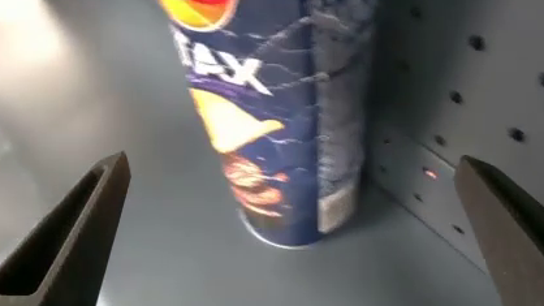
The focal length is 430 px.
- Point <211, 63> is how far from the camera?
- 13.8 cm.
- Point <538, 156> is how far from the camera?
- 14.6 cm.
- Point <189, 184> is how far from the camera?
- 26.7 cm.
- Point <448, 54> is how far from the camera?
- 15.1 cm.
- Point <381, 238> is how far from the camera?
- 23.0 cm.
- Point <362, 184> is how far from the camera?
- 24.9 cm.
